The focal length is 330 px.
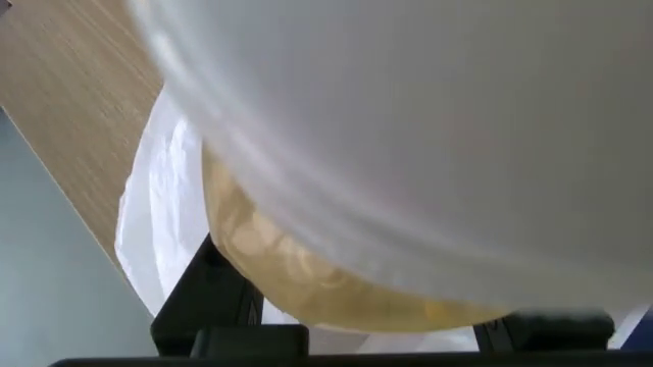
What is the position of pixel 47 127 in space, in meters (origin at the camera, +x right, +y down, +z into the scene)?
(-0.237, -0.046, 0.284)

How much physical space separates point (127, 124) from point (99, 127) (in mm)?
25

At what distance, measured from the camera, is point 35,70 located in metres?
0.315

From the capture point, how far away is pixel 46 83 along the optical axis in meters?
0.306

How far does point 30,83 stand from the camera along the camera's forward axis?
12.16 inches

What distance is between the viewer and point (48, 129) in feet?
0.928

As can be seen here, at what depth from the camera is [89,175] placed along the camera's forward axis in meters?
0.258

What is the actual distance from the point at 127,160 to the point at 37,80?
148 mm

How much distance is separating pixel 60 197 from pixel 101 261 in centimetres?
6.9

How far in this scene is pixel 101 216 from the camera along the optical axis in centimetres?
24.2

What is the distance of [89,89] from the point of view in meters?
0.295

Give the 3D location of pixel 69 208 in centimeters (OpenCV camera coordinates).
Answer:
(-19.2, 2.1, 24.9)

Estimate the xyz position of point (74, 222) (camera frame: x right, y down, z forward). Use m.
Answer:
(-0.184, 0.031, 0.244)

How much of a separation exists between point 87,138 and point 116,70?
0.069 meters

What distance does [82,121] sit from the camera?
0.921ft

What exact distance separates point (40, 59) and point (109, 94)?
101 mm

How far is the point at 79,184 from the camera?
25.6 centimetres

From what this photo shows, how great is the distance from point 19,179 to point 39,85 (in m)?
0.097
